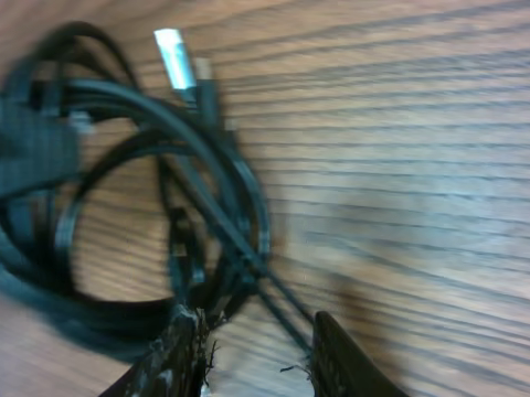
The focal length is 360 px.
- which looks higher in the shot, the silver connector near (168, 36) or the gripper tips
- the silver connector near (168, 36)
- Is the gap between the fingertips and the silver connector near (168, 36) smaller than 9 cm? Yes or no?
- no
